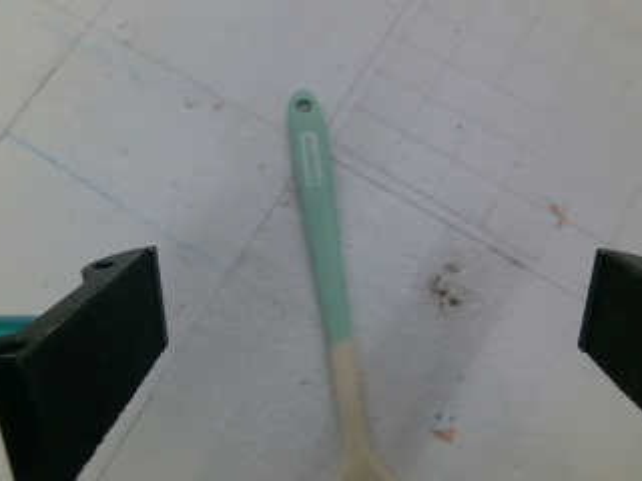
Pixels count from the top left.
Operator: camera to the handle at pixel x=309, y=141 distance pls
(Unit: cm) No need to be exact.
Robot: 19 cm.
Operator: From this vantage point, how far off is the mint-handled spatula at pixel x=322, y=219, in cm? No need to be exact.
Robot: 18 cm.
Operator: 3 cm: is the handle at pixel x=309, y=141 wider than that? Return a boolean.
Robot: False
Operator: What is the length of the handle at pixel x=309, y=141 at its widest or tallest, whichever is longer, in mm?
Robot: 109 mm.
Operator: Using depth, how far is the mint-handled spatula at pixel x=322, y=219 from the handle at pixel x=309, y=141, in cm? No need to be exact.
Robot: 4 cm.
